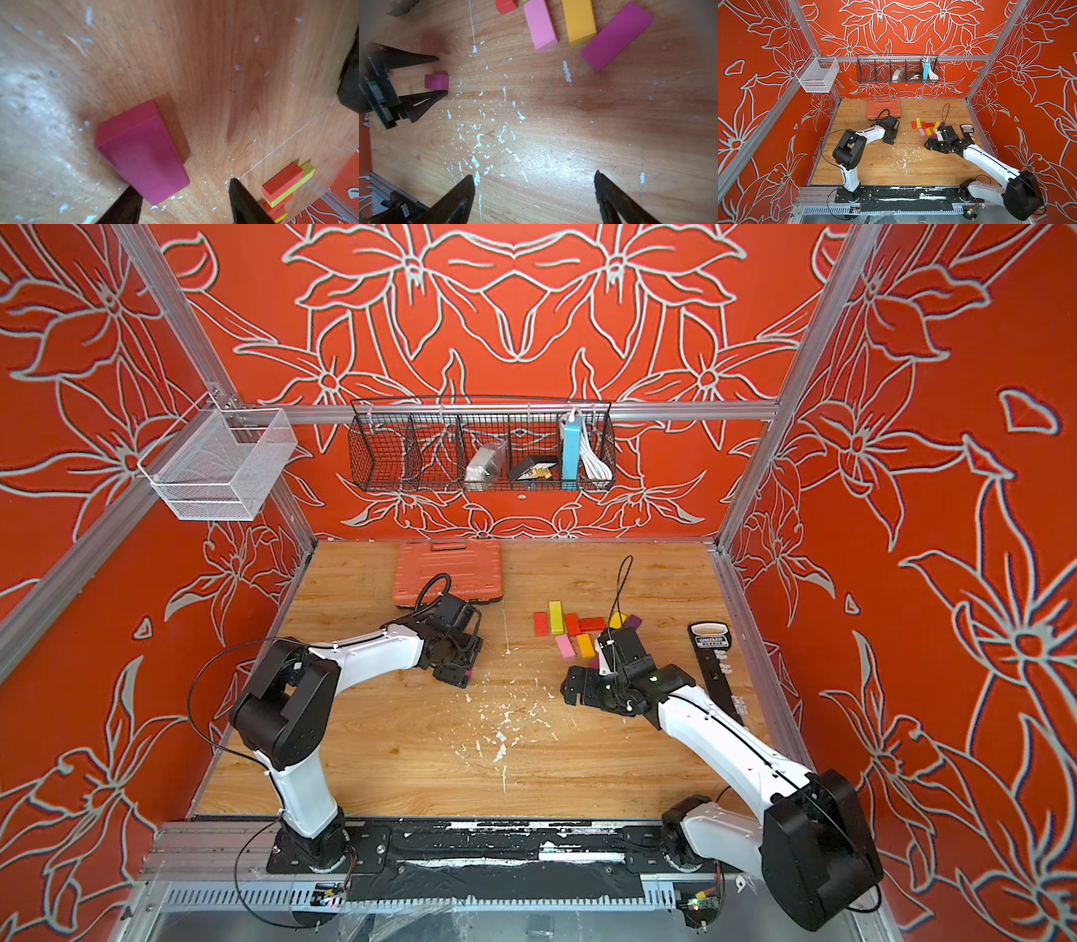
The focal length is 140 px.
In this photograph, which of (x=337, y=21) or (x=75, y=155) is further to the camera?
(x=337, y=21)

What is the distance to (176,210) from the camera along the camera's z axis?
0.134 m

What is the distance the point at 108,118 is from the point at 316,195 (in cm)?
69.1

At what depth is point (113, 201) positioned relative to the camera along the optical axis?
9.5 centimetres

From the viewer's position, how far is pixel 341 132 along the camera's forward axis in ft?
0.742

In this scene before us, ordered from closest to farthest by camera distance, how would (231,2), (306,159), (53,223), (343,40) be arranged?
(231,2) < (53,223) < (343,40) < (306,159)

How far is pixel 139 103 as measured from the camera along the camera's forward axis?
0.223ft

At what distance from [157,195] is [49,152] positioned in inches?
2.44

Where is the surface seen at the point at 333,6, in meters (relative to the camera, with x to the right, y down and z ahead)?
(0.102, -0.065, 0.084)

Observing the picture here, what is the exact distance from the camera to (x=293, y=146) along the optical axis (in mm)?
172

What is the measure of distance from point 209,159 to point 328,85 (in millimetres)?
141

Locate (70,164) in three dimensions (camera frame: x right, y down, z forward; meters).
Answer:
(-0.054, 0.024, 0.070)

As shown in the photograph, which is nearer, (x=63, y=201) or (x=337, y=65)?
(x=63, y=201)

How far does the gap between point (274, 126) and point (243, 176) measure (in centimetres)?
6.6

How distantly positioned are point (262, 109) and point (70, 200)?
141mm

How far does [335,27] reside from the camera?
3.70 inches

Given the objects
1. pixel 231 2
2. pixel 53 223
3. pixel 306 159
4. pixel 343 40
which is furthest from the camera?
pixel 306 159

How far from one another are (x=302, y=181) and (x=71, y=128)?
316 mm

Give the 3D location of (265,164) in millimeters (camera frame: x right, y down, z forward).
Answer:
(105, 60, 165)

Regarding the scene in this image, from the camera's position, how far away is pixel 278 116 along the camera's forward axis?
0.402ft

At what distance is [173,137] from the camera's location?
0.088 m

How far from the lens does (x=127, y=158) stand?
0.218 ft
